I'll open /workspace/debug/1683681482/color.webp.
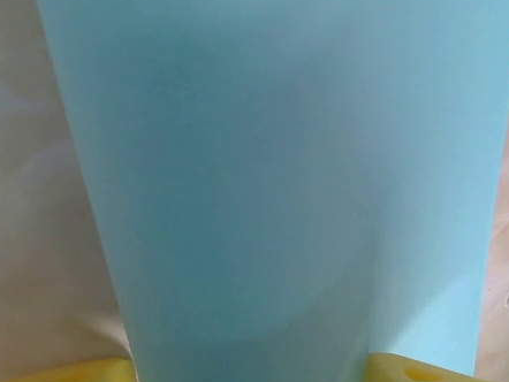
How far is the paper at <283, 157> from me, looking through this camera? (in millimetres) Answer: ~77 mm
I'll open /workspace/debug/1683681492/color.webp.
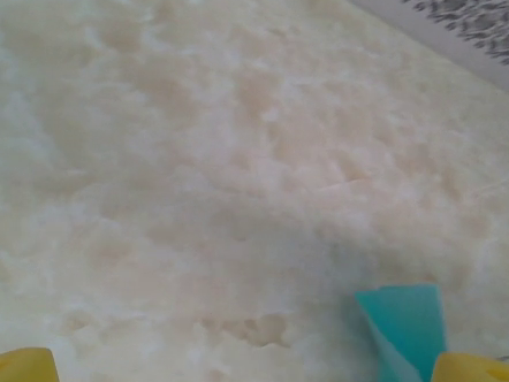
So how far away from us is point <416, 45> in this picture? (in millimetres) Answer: ~633 mm
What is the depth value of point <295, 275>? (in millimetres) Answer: ~393 mm
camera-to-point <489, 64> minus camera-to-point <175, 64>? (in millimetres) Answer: ~269 mm
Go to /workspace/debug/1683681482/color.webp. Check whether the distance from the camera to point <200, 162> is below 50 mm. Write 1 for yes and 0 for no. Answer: 0
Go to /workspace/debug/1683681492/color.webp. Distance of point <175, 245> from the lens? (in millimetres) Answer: ~345 mm
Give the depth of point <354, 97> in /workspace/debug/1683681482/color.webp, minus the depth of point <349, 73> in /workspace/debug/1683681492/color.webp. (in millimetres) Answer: -454 mm
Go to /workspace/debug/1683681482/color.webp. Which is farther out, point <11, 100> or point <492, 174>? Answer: point <492, 174>
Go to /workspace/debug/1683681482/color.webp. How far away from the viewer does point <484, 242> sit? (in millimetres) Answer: ~109 mm
